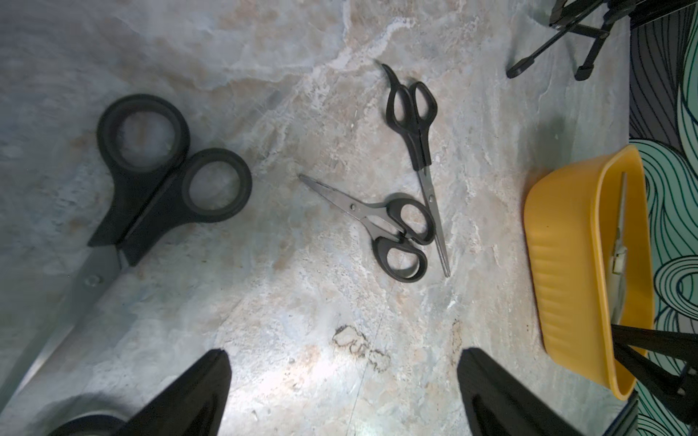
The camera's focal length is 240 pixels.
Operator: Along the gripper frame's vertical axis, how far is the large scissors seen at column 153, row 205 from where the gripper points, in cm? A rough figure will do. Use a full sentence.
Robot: The up/down move of the end effector in its own frame that lines it up with the large scissors seen at column 153, row 205 is 4 centimeters up.
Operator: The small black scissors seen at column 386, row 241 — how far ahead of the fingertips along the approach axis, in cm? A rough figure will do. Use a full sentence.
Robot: The remaining forward travel before the fingers are even with the small black scissors seen at column 386, row 241 is 9 centimeters.
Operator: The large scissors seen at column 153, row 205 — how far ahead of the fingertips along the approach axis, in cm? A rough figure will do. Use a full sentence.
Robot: The remaining forward travel before the fingers are even with the large scissors seen at column 153, row 205 is 4 centimeters.
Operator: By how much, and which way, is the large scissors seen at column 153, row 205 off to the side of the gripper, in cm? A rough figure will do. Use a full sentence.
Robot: The TCP must translate sideways to align with the large scissors seen at column 153, row 205, by 9 centimeters left.
